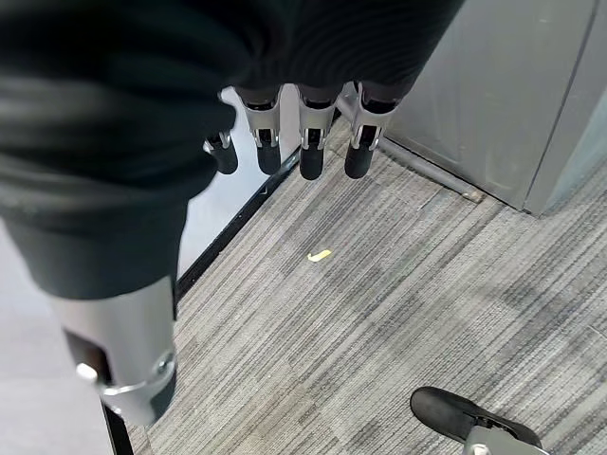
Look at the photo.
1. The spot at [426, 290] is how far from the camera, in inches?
Maybe 23.6 inches.
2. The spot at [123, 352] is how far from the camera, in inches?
Maybe 3.0 inches.
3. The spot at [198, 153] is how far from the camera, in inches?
Maybe 2.7 inches.
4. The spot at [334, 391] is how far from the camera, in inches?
Maybe 24.5 inches.
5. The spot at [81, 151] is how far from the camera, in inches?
Maybe 2.1 inches.
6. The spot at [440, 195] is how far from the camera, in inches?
Maybe 25.3 inches.
